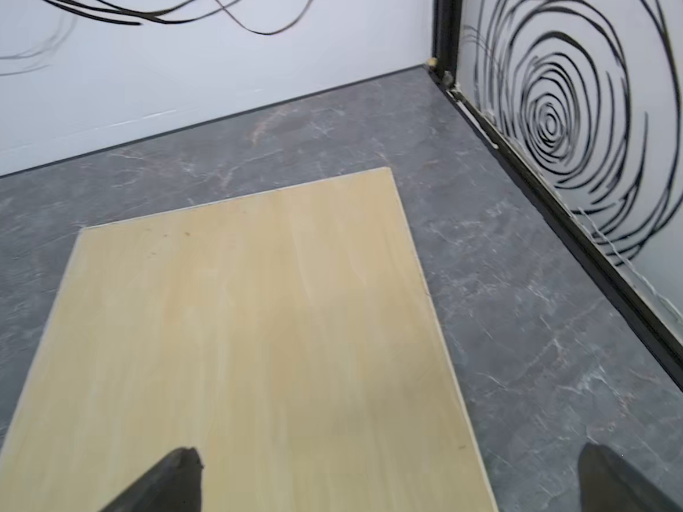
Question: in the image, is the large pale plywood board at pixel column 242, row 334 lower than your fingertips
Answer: no

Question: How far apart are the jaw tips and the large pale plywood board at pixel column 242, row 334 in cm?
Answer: about 23.1cm

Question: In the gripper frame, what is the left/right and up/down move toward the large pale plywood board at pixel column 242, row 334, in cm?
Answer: 11.5cm left, 10.1cm down

